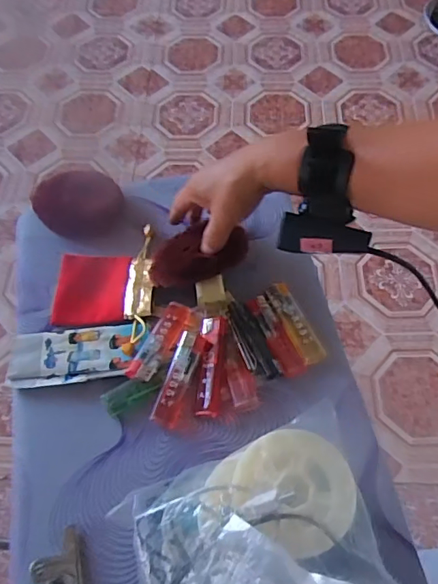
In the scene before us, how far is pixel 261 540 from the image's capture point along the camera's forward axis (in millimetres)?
292

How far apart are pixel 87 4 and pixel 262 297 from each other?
208.9 centimetres

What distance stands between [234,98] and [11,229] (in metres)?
0.875

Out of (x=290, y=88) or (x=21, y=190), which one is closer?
(x=21, y=190)

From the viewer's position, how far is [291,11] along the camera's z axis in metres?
2.025

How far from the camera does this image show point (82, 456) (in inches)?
15.78

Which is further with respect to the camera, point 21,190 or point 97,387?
point 21,190

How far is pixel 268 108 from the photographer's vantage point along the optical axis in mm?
1708

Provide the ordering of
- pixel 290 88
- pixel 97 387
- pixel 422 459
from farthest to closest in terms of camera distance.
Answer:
pixel 290 88 > pixel 422 459 > pixel 97 387

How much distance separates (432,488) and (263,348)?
840mm

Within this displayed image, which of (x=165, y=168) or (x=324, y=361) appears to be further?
(x=165, y=168)

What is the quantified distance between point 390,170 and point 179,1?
2128 millimetres

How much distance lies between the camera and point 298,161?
1.185 ft

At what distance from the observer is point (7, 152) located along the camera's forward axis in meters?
1.664

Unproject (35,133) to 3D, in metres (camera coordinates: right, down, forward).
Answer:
(-0.613, -0.528, 1.705)

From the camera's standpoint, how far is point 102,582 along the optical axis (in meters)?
0.353

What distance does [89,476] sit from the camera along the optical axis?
393mm

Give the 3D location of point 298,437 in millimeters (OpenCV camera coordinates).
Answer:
(58, 105, 352)

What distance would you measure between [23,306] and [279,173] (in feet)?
0.909

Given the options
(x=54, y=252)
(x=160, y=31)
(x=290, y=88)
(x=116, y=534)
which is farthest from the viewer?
(x=160, y=31)

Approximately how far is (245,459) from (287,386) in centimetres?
10.4

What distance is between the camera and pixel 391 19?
1.961 meters

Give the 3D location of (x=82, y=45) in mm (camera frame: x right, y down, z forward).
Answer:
(-514, -925, 1936)
